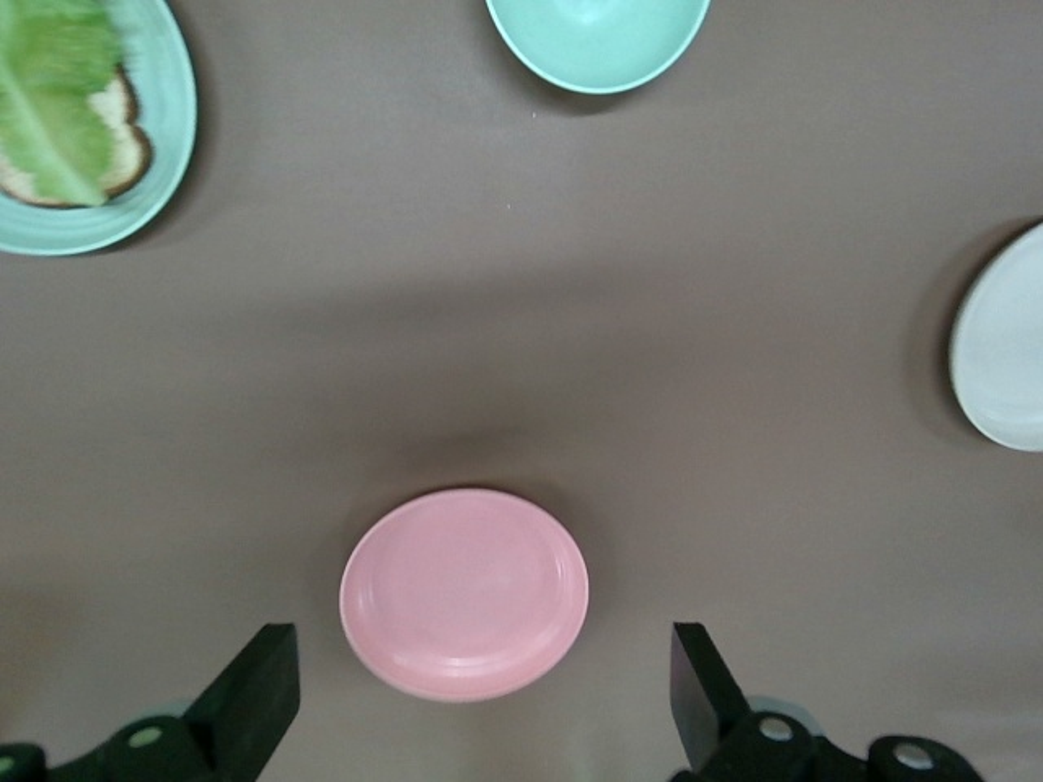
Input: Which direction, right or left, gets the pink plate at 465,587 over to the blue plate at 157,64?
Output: left
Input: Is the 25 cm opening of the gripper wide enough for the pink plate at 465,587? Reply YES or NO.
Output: YES
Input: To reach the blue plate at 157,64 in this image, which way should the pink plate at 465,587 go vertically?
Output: up
